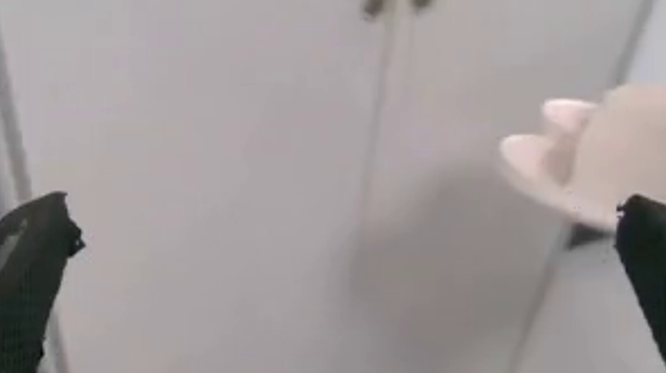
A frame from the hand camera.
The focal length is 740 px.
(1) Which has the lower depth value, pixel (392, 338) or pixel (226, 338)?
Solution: Pixel (226, 338)
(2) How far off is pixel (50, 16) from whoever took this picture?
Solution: About 41.4 cm
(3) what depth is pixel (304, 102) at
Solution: About 54.8 cm
